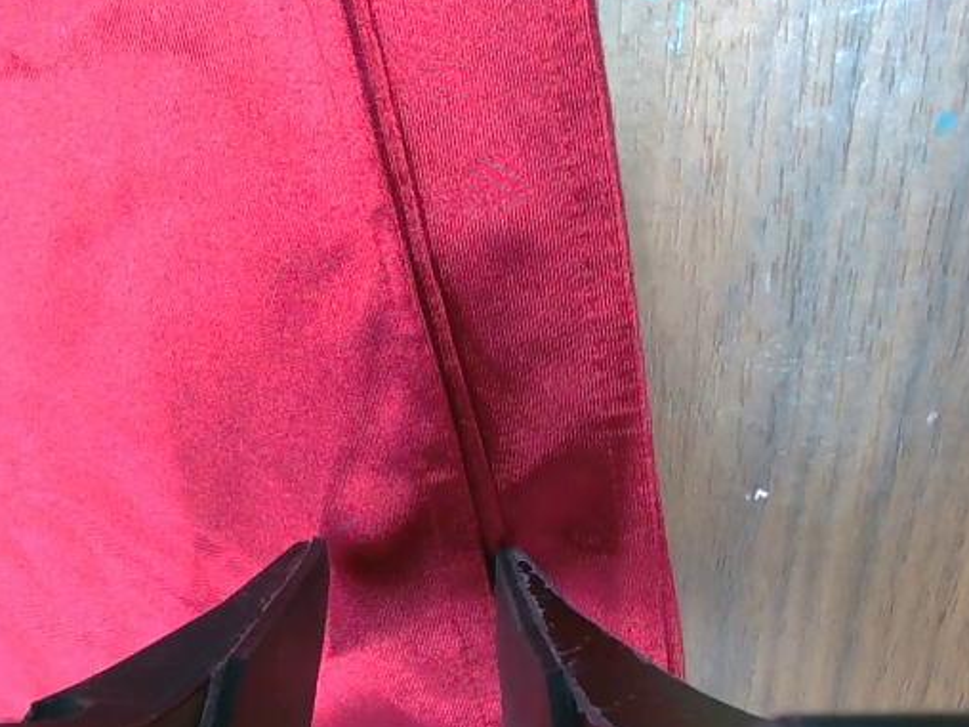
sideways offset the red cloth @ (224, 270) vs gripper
left 36 mm

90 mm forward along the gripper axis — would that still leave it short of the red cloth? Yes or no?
no

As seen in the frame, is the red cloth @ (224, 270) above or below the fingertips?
above

